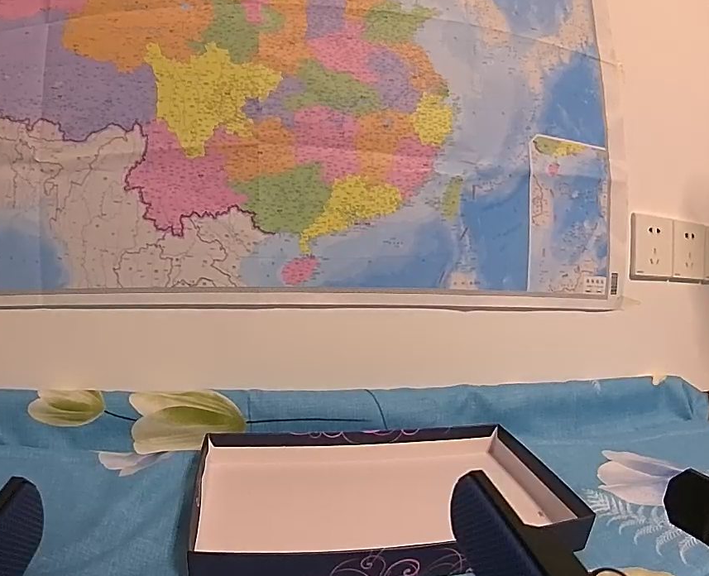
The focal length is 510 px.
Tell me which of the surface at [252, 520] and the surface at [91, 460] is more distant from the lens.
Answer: surface at [91, 460]
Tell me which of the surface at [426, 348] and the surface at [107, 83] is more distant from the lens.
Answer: surface at [426, 348]
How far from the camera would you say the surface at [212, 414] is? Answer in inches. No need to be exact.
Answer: 20
